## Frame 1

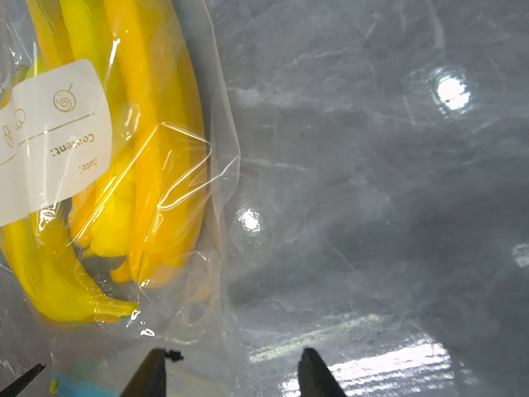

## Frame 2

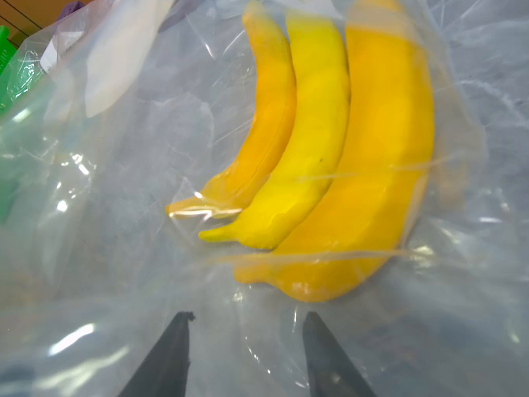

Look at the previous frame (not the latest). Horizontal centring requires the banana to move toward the right.
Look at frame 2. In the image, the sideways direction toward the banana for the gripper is right.
